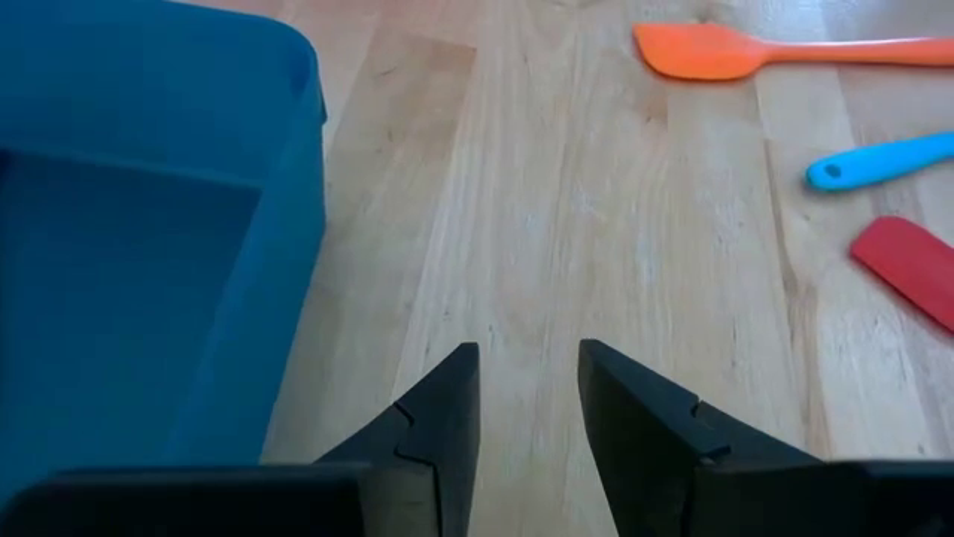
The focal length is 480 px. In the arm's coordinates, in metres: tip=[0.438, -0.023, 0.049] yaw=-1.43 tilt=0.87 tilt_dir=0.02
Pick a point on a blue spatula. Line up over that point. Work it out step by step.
Blue spatula: at (880, 161)
Going straight down, the gripper lands at: (488, 413)
Gap right in the picture ≈ 0.177 m
Gap up in the picture ≈ 0.113 m
Picture right, in the arm's axes = (cos(yaw), sin(yaw)) = (cos(-1.43), sin(-1.43)) = (0.140, -0.990)
Picture up, in the arm's axes = (-sin(yaw), cos(yaw)) = (0.990, 0.140)
Move = gap right * picture right + gap up * picture up = 0.177 * (0.140, -0.990) + 0.113 * (0.990, 0.140) = (0.137, -0.159) m
Target = tip + move = (0.438, -0.023) + (0.137, -0.159) = (0.575, -0.182) m
Length of the move = sqrt(0.137^2 + (-0.159)^2) = 0.210 m
Lined up already (within 0.02 m)? 0.210 >= 0.02, so no
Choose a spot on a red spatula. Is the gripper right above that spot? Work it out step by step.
Red spatula: at (910, 269)
Going straight down, the gripper lands at: (488, 413)
Gap right in the picture ≈ 0.174 m
Gap up in the picture ≈ 0.061 m
Picture right, in the arm's axes = (cos(yaw), sin(yaw)) = (cos(-1.43), sin(-1.43)) = (0.140, -0.990)
Picture up, in the arm's axes = (-sin(yaw), cos(yaw)) = (0.990, 0.140)
Move = gap right * picture right + gap up * picture up = 0.174 * (0.140, -0.990) + 0.061 * (0.990, 0.140) = (0.085, -0.164) m
Target = tip + move = (0.438, -0.023) + (0.085, -0.164) = (0.523, -0.187) m
Length of the move = sqrt(0.085^2 + (-0.164)^2) = 0.185 m
Lined up (within 0.02 m)? 0.185 >= 0.02, so no
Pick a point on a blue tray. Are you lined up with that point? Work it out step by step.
Blue tray: at (283, 224)
Going straight down, the gripper lands at: (488, 413)
Gap right in the picture ≈ -0.061 m
Gap up in the picture ≈ 0.034 m
Picture right, in the arm's axes = (cos(yaw), sin(yaw)) = (cos(-1.43), sin(-1.43)) = (0.140, -0.990)
Picture up, in the arm's axes = (-sin(yaw), cos(yaw)) = (0.990, 0.140)
Move = gap right * picture right + gap up * picture up = -0.061 * (0.140, -0.990) + 0.034 * (0.990, 0.140) = (0.025, 0.065) m
Target = tip + move = (0.438, -0.023) + (0.025, 0.065) = (0.463, 0.042) m
Length of the move = sqrt(0.025^2 + 0.065^2) = 0.070 m
Lined up (within 0.02 m)? 0.070 >= 0.02, so no
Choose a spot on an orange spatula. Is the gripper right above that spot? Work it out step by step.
Orange spatula: at (746, 54)
Going straight down, the gripper lands at: (488, 413)
Gap right in the picture ≈ 0.129 m
Gap up in the picture ≈ 0.180 m
Picture right, in the arm's axes = (cos(yaw), sin(yaw)) = (cos(-1.43), sin(-1.43)) = (0.140, -0.990)
Picture up, in the arm's axes = (-sin(yaw), cos(yaw)) = (0.990, 0.140)
Move = gap right * picture right + gap up * picture up = 0.129 * (0.140, -0.990) + 0.180 * (0.990, 0.140) = (0.196, -0.103) m
Target = tip + move = (0.438, -0.023) + (0.196, -0.103) = (0.634, -0.126) m
Length of the move = sqrt(0.196^2 + (-0.103)^2) = 0.221 m
Lined up (within 0.02 m)? 0.221 >= 0.02, so no
